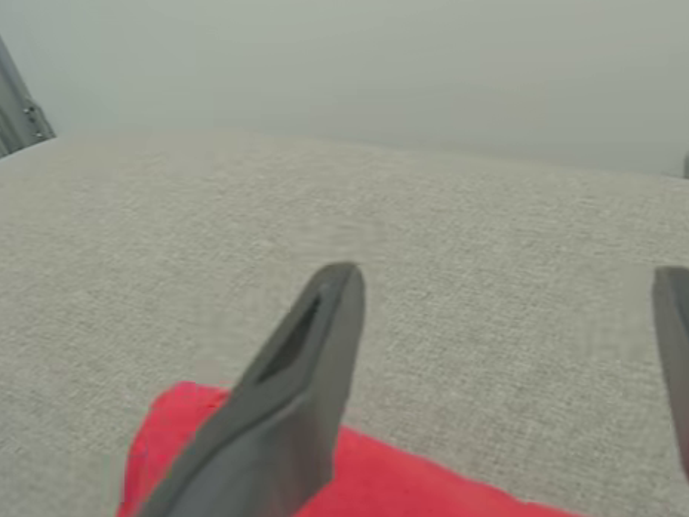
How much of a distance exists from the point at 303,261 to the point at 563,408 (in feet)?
0.520

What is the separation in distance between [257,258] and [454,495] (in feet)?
0.701

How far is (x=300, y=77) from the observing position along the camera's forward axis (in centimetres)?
84.4

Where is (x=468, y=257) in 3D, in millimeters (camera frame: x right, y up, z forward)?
(59, 0, 341)

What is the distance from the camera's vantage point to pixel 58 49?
1.051m

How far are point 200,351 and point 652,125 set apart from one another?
0.489 meters

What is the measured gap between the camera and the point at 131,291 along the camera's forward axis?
1.267ft

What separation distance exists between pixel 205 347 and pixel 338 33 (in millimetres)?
529

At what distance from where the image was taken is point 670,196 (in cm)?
35.9

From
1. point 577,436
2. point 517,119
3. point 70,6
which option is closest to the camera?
point 577,436

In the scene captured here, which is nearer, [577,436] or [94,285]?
[577,436]

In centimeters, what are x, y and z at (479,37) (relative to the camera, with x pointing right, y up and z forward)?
(13.0, 21.2, 69.0)

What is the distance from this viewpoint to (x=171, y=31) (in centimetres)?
91.3

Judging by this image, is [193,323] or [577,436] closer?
[577,436]

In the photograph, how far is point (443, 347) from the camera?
0.295 meters

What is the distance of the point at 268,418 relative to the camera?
83mm

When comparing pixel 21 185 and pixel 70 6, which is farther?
pixel 70 6

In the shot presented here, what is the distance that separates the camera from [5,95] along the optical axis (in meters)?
1.127

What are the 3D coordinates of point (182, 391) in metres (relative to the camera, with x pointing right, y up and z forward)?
(-0.047, -0.040, 0.234)

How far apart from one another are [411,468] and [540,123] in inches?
22.42

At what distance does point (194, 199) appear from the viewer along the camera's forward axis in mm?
458

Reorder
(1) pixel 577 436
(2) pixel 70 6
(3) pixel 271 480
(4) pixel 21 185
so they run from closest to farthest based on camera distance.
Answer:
(3) pixel 271 480 → (1) pixel 577 436 → (4) pixel 21 185 → (2) pixel 70 6

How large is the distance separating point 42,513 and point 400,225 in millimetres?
195
